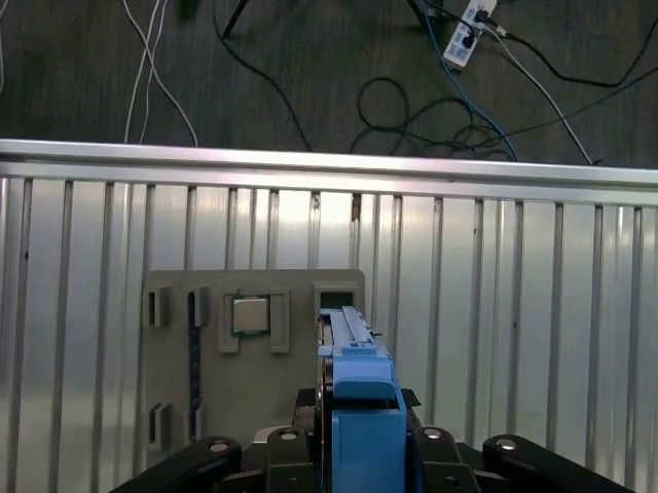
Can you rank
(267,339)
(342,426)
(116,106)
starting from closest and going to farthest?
(342,426) → (267,339) → (116,106)

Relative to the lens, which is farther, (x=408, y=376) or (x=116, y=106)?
(x=116, y=106)

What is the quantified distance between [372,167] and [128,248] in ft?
0.82

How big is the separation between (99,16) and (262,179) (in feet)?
4.10

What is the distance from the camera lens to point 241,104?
4.083 feet

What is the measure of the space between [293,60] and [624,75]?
40.95 inches

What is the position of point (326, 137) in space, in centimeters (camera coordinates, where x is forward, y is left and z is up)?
(124.6, 0.0, 34.9)

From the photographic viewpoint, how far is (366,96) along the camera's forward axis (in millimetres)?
1248

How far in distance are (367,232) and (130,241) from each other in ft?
0.76

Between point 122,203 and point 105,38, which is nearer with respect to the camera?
point 122,203

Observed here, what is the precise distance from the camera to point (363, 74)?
49.11 inches

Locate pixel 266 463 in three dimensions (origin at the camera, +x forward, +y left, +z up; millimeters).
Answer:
(101, 15, -53)

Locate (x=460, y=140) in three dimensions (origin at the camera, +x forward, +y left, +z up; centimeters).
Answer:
(125.0, -41.0, 34.1)

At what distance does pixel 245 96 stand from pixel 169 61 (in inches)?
10.24

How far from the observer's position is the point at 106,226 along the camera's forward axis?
15.59 inches

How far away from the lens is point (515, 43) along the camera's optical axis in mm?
1259

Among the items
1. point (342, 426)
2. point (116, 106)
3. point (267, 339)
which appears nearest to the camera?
point (342, 426)

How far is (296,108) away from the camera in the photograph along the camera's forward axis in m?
1.25

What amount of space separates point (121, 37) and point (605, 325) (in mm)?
1442

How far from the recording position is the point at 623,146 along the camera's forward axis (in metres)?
1.26

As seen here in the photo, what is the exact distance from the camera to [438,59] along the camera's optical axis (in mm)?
1251

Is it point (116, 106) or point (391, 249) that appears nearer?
point (391, 249)

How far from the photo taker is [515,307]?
1.320 feet
